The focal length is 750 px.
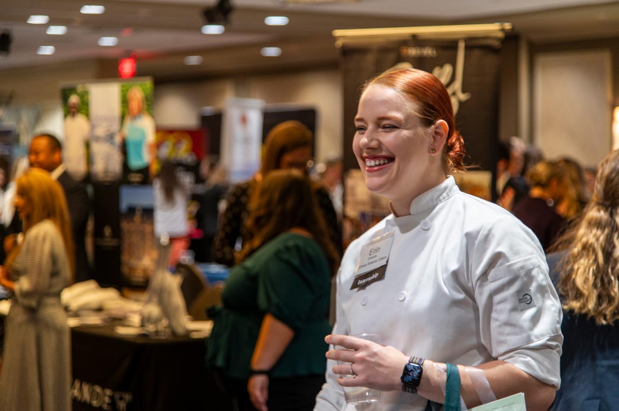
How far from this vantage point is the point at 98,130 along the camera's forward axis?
466 cm

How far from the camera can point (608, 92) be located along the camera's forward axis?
9.52 metres

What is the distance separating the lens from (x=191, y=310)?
450 centimetres

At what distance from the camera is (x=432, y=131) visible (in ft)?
4.87

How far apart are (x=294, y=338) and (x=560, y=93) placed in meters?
8.09

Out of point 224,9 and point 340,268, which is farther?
point 224,9

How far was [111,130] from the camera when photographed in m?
4.75

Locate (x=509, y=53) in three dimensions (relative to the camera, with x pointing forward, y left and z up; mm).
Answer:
(9812, -2615, 1987)

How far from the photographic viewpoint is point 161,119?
15.6 meters

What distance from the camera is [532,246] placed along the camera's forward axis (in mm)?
1354

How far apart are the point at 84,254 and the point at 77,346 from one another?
1.62ft

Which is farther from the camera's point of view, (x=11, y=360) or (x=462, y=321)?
(x=11, y=360)

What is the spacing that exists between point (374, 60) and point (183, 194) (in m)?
6.00

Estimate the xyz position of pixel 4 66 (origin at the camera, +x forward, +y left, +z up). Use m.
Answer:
(2.15, 0.88, 0.40)

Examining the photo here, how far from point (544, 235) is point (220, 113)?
409 inches

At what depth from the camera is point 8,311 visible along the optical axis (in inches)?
85.0

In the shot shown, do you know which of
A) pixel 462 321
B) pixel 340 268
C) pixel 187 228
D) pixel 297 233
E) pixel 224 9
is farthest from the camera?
pixel 187 228

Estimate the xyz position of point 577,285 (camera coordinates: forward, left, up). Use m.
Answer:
(1.99, -0.71, -0.21)

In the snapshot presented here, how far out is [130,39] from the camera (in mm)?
9539

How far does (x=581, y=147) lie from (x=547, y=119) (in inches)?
23.7

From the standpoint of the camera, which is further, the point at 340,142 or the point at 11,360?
the point at 340,142

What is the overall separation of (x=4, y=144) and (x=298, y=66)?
36.5ft

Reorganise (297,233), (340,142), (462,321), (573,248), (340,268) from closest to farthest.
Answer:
(462,321), (340,268), (573,248), (297,233), (340,142)
